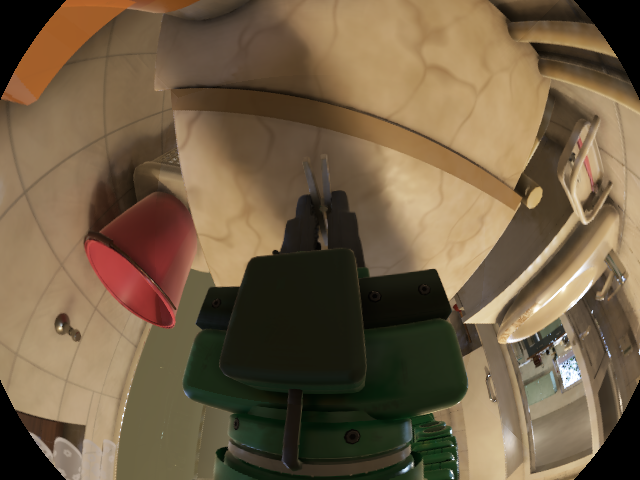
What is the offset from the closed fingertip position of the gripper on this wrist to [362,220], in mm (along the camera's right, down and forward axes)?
(45, 2, 78)

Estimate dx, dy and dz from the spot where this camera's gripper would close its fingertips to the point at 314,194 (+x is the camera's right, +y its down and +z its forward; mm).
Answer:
(-7, -7, -18)

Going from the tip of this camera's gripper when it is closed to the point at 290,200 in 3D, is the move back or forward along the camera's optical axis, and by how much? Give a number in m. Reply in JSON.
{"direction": "forward", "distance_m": 0.063}

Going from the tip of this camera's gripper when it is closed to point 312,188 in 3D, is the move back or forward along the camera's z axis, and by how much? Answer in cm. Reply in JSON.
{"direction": "back", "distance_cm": 2.1}

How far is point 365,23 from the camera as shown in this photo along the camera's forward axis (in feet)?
0.339

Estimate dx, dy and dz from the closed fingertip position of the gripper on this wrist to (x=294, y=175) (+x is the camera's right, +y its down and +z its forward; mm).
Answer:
(-29, -40, 43)

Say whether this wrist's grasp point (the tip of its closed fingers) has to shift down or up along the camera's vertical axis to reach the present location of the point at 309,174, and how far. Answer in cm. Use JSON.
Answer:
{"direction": "up", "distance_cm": 1.8}

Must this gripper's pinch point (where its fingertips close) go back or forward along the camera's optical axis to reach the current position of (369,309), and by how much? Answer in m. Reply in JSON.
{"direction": "back", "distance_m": 0.092}

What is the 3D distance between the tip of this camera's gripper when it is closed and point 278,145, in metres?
0.079

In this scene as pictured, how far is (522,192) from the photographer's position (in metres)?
0.199

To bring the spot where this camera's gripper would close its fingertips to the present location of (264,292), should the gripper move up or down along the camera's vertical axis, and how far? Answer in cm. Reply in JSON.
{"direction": "down", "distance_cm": 3.7}

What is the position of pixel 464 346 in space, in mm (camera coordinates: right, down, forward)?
(1464, 1079, 1588)

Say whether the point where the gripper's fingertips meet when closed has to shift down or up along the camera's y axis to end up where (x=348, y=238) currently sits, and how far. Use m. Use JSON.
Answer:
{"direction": "down", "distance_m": 0.023}

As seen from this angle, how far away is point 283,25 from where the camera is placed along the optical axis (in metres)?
0.106

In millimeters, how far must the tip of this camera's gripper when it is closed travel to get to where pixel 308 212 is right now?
29

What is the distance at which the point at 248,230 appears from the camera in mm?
247

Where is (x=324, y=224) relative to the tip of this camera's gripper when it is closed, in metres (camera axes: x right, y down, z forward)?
(0.000, 0.012, -0.001)

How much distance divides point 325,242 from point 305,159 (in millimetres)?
68
